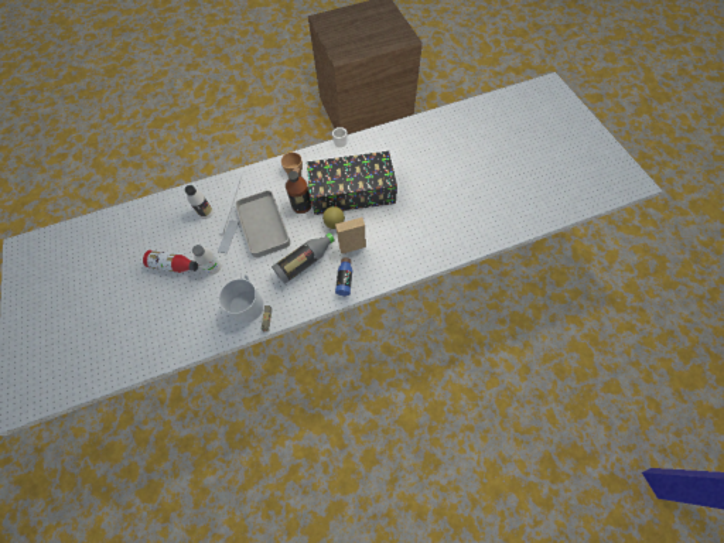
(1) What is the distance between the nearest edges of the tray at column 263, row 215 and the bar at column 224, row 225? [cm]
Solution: 1.9 centimetres
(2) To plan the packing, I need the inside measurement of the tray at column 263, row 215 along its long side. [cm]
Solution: 20.1 centimetres
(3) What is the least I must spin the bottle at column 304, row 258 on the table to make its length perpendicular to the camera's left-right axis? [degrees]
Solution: 53°
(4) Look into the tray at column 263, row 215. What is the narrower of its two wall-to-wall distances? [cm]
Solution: 11.4 centimetres
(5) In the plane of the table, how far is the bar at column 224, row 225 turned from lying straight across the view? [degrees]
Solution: 83°
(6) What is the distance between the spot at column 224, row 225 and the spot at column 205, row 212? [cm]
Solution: 6.9 centimetres
